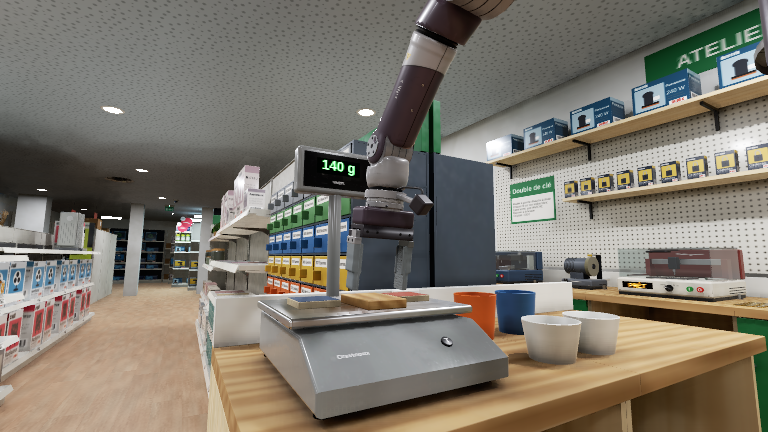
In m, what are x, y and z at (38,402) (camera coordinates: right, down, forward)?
(-2.507, 1.354, 2.560)

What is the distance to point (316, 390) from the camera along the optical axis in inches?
15.20

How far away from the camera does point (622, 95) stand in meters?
2.432

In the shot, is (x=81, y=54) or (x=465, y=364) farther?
(x=81, y=54)

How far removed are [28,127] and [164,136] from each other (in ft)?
4.515

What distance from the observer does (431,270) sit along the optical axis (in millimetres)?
1080

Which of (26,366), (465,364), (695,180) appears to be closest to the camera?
(465,364)

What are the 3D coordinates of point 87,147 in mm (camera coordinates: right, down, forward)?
(-3897, -900, 4637)

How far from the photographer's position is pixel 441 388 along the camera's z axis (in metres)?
0.461

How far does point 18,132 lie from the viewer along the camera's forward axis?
13.410 ft

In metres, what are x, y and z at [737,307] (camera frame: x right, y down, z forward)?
(1.399, 0.362, 1.396)

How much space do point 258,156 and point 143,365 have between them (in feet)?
9.291

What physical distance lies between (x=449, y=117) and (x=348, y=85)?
115.3cm

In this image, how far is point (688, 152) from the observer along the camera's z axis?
2079mm

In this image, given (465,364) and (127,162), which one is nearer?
(465,364)

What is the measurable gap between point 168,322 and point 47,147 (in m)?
2.969

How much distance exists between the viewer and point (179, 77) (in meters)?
2.797

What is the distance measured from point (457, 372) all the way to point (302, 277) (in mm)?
870

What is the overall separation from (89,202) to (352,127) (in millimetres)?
9463

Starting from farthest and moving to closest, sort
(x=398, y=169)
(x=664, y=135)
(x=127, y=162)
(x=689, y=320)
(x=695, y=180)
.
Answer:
1. (x=127, y=162)
2. (x=664, y=135)
3. (x=689, y=320)
4. (x=695, y=180)
5. (x=398, y=169)

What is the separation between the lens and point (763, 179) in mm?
1800

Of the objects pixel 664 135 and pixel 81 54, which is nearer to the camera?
pixel 664 135

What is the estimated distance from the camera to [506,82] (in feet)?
9.303
